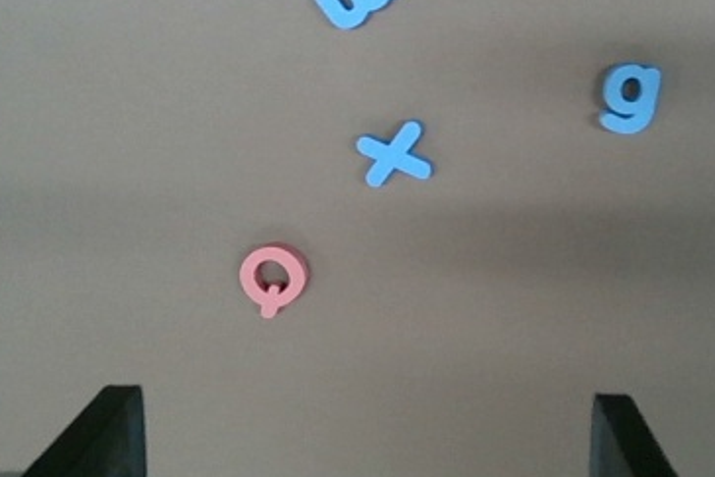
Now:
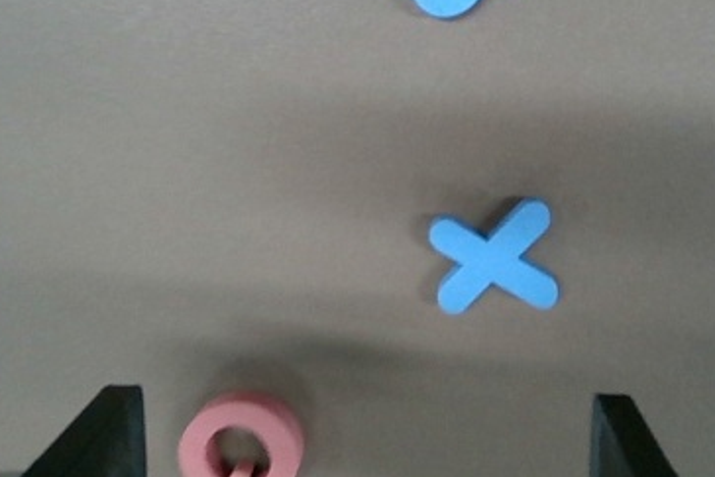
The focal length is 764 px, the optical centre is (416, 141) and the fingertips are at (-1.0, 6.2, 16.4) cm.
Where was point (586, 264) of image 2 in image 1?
[447, 152]
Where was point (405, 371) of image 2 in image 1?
[356, 222]
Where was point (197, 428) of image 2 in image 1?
[247, 263]
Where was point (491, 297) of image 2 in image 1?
[395, 176]
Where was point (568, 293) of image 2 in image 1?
[439, 169]
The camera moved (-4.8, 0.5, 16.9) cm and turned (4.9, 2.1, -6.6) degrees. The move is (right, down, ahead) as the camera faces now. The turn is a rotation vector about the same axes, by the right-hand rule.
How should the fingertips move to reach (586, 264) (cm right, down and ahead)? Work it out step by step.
Match in image 1: (447, 152)
Lens distortion: small
Without the rotation = (447, 152) rotated by (-4.9, -2.1, 6.6) degrees = (414, 219)
Disparity in x = 414 - 586 = -172 px
Pixels from centre = 414 - 416 = -2 px
Depth = (focal length · move right - pixels from centre · move ahead) / disparity = (764 · (-4.8) - (-2) · 16.9) / (-172) = (-3667.2 - (-33.8)) / (-172) = -3633.4 / (-172) = 21.1 cm
Right of the camera = (x - centre x) · depth / focal length = (586 - 416) · 21.1 / 764 = 4.7 cm
Down from the camera = (y - centre y) · depth / focal length = (264 - 141) · 21.1 / 764 = 3.4 cm
Offset = (right, down, depth) - fingertips = (4.7, 3.4, 21.1) - (-1.0, 6.2, 16.4) = (5.7, -2.8, 4.7) cm
Between the fingers? no
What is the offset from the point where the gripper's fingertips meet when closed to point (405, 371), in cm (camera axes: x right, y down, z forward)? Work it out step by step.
Match in image 1: (356, 222)
Lens distortion: small
Without the rotation = (356, 222) rotated by (-4.9, -2.1, 6.6) degrees = (314, 280)
Disparity in x = 314 - 405 = -91 px
Pixels from centre = 314 - 416 = -102 px
Depth = (focal length · move right - pixels from centre · move ahead) / disparity = (764 · (-4.8) - (-102) · 16.9) / (-91) = (-3667.2 - (-1723.8)) / (-91) = -1943.4 / (-91) = 21.4 cm
Right of the camera = (x - centre x) · depth / focal length = (405 - 416) · 21.4 / 764 = -0.3 cm
Down from the camera = (y - centre y) · depth / focal length = (371 - 141) · 21.4 / 764 = 6.4 cm
Offset = (right, down, depth) - fingertips = (-0.3, 6.4, 21.4) - (-1.0, 6.2, 16.4) = (0.7, 0.2, 5.0) cm
Between the fingers? no
